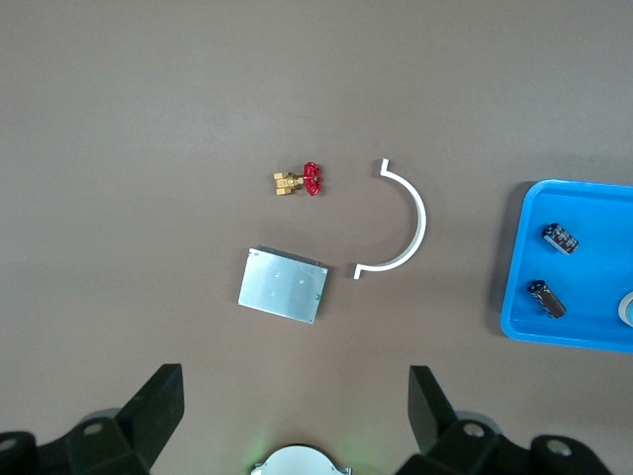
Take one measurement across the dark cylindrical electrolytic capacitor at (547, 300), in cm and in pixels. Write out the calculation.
Real size ≈ 6.9 cm
Opposite edges: (533, 282), (561, 316)
Apparent size = √((561 − 533)² + (316 − 282)²) = 44 px
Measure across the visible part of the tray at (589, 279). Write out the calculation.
Real size ≈ 26.2 cm
Opposite edges: (565, 345), (581, 182)
Apparent size = √((581 − 565)² + (345 − 182)²) = 164 px
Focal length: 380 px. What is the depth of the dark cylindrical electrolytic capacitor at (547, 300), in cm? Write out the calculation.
Depth = focal length × real size / apparent size = 380 × 6.9 / 44 = 59.6 cm
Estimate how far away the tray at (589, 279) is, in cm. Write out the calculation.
Depth = focal length × real size / apparent size = 380 × 26.2 / 164 = 60.7 cm
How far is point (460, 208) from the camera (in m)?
0.618
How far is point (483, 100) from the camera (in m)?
0.585
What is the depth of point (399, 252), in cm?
63.8
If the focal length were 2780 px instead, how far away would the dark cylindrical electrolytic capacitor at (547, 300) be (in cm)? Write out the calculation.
Depth = focal length × real size / apparent size = 2780 × 6.9 / 44 = 436.0 cm
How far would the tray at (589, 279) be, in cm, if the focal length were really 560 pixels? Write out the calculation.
Depth = focal length × real size / apparent size = 560 × 26.2 / 164 = 89.5 cm
